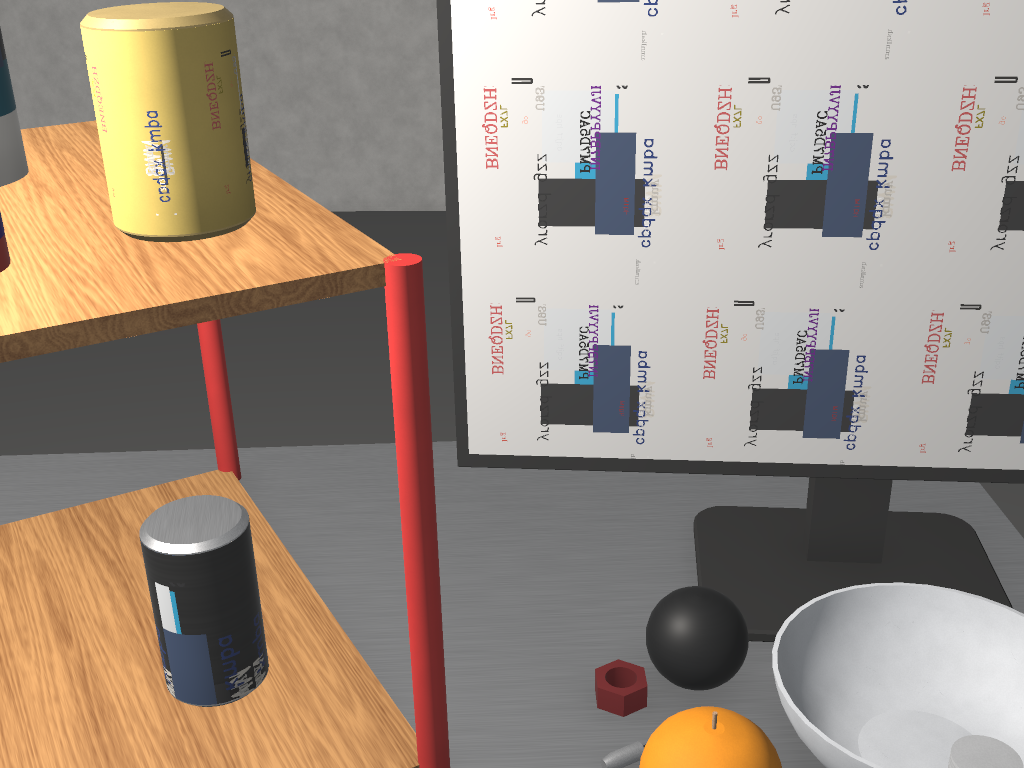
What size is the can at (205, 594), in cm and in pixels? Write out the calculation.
Actual span: about 13.3 cm
Opposite edges: (189, 497), (223, 704)
Span in pixels = sqrt((223 - 189)^2 + (704 - 497)^2) = 210 px
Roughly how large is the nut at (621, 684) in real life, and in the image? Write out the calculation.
Actual span: about 3.7 cm
Opposite edges: (621, 660), (621, 715)
Span in pixels = 715 - 660 = 55 px
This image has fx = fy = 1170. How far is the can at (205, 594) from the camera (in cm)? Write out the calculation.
Distance = focal length * actual span / span in pixels = 1170 * 13.3 / 210 = 74.1 cm
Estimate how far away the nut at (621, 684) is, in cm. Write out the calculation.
Distance = focal length * actual span / span in pixels = 1170 * 3.7 / 55 = 78.7 cm
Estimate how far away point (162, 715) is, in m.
0.737
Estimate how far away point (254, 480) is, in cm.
103.2
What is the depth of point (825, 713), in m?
0.725
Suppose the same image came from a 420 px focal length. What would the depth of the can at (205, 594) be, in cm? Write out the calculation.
Distance = focal length * actual span / span in pixels = 420 * 13.3 / 210 = 26.6 cm
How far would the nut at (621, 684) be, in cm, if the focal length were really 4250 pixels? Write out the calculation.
Distance = focal length * actual span / span in pixels = 4250 * 3.7 / 55 = 285.9 cm
